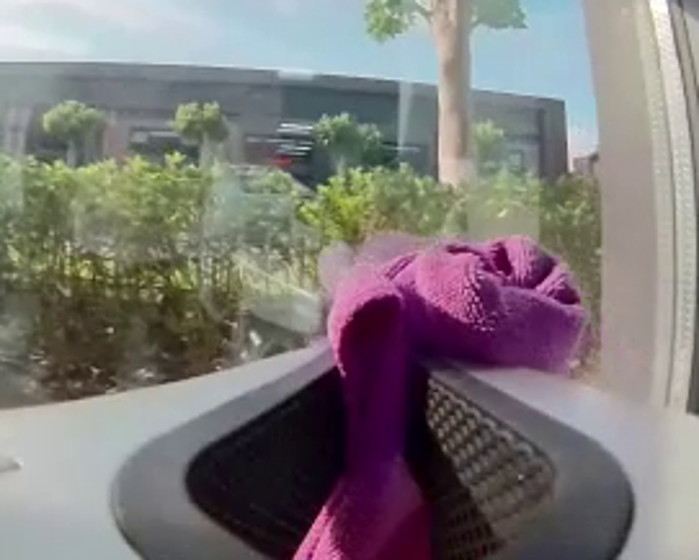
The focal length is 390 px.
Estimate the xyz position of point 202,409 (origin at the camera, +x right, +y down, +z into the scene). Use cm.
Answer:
(-2.9, 2.7, 8.0)

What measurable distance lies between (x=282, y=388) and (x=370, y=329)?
25 mm

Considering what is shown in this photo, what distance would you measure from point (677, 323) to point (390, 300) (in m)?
0.179

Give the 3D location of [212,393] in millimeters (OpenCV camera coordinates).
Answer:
(-29, 25, 86)

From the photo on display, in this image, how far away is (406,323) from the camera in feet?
0.326

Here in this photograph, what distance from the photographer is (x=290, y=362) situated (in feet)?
0.339

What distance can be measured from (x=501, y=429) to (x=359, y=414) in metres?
0.040

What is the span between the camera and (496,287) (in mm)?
97

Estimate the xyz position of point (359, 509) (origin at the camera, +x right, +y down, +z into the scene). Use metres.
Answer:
(0.002, 0.066, 0.112)

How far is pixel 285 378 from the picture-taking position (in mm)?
96

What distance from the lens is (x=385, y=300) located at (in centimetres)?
9.7

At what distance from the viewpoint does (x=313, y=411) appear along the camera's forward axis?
9.6 centimetres

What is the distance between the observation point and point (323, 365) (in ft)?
0.332

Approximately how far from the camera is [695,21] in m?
0.124

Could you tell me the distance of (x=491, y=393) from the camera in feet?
0.284
